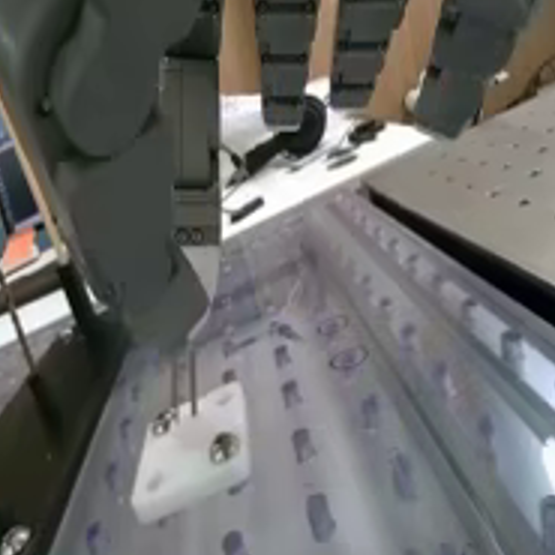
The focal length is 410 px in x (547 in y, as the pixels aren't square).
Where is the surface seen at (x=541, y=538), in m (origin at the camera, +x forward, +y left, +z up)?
(0.092, -0.057, -0.042)

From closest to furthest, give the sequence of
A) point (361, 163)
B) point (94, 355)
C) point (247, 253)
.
1. point (94, 355)
2. point (247, 253)
3. point (361, 163)

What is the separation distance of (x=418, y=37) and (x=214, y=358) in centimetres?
283.2

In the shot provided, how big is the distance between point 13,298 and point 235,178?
0.524m

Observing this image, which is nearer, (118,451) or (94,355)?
(118,451)

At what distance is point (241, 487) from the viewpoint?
13.3 centimetres

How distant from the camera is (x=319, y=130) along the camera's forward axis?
0.925 m

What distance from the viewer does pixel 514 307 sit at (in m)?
0.154

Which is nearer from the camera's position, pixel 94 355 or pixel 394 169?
pixel 94 355

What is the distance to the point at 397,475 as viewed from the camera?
0.383 feet

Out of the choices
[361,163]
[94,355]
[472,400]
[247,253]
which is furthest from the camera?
[361,163]

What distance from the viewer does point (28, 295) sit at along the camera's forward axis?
80.2cm

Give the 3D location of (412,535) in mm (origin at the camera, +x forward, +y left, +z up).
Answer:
(102, -33, -47)

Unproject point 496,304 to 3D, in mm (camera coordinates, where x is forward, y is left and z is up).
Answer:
(159, -83, -8)

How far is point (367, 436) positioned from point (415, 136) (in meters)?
0.654

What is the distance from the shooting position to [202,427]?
0.151m

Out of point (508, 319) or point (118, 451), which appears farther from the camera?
point (118, 451)

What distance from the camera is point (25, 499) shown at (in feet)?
0.508

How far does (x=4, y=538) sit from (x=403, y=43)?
8.787 feet

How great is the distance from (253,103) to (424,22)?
2065 millimetres

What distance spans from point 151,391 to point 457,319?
5.55 inches

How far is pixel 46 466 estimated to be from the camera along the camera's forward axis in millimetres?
167

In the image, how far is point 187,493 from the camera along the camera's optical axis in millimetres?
133
